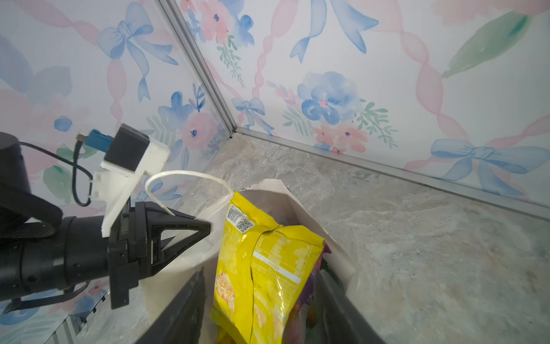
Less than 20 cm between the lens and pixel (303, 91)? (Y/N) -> N
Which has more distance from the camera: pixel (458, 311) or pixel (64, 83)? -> pixel (64, 83)
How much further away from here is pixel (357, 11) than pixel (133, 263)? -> 14.0 cm
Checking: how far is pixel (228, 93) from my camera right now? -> 66.7 cm
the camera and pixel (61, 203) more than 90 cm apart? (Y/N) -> N
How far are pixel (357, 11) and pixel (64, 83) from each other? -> 57.7 cm
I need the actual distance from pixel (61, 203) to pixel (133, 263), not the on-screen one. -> 44.7 cm
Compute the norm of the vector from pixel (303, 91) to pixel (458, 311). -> 48.3 cm
